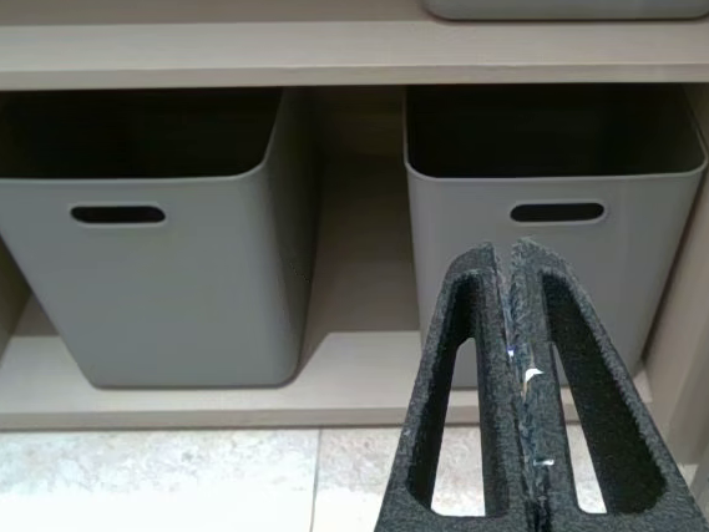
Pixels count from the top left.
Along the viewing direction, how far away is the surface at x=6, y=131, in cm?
77.2 cm.
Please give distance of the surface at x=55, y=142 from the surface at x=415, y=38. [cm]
40.8 cm.
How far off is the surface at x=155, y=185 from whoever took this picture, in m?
0.691 m.
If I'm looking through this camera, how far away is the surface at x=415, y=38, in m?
0.615 m.
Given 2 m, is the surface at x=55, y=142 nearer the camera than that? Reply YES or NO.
YES.
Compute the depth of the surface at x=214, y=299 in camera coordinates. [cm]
79.5 cm.
